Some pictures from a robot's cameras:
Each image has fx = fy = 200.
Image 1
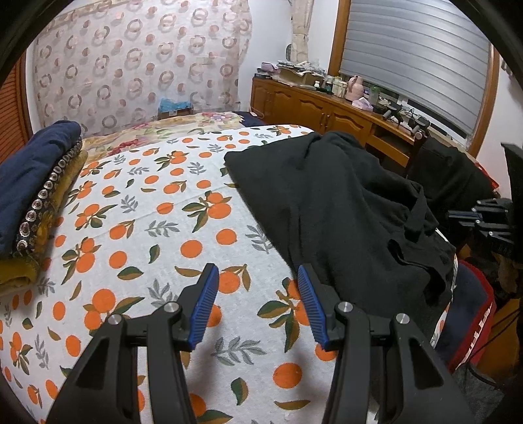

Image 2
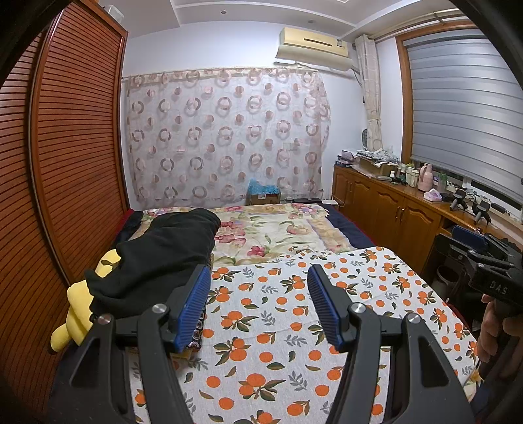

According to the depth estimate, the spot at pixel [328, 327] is 77 mm from the camera.
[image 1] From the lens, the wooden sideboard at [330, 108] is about 1248 mm away.
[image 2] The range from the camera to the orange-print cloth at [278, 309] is 355 mm.
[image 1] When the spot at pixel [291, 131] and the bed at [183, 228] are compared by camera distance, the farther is the spot at pixel [291, 131].
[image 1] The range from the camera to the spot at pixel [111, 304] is 126 mm.
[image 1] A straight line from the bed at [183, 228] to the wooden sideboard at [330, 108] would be 1453 mm long.
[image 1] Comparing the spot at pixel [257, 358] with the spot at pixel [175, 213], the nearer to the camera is the spot at pixel [257, 358].
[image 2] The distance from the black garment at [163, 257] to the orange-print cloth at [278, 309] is 231 mm.
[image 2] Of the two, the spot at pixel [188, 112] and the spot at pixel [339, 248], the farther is the spot at pixel [188, 112].
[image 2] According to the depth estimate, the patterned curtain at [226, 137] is 1959 mm from the camera.
